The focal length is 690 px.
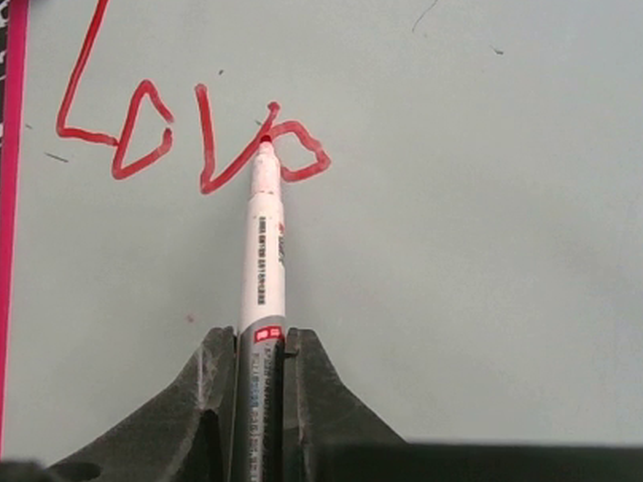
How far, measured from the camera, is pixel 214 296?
227 mm

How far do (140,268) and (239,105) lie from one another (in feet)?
0.217

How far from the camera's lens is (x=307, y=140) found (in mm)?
203

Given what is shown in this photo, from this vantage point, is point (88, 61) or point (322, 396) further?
point (88, 61)

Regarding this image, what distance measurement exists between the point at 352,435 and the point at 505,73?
0.127 metres

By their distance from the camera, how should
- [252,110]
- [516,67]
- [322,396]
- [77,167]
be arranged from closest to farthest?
[322,396], [516,67], [252,110], [77,167]

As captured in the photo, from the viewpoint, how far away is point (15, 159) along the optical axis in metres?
0.230

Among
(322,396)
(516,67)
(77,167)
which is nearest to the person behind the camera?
(322,396)

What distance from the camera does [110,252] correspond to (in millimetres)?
232

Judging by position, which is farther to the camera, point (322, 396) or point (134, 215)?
point (134, 215)

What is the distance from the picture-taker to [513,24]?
180mm

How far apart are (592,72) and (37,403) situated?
224mm

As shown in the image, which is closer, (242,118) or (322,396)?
(322,396)

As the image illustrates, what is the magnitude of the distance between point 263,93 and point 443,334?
0.296 feet

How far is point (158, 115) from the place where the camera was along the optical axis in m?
0.213

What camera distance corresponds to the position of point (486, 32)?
18.2 cm

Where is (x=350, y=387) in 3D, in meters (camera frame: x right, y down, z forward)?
(0.010, 0.048, 0.225)

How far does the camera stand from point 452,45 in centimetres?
18.5

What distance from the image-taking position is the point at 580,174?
18.7 cm

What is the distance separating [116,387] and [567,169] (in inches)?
6.70

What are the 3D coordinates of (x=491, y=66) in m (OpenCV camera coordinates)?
(0.044, -0.046, 0.184)

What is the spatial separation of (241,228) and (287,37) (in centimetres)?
6.0

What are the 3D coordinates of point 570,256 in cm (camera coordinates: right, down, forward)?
(6.9, 0.5, 19.4)
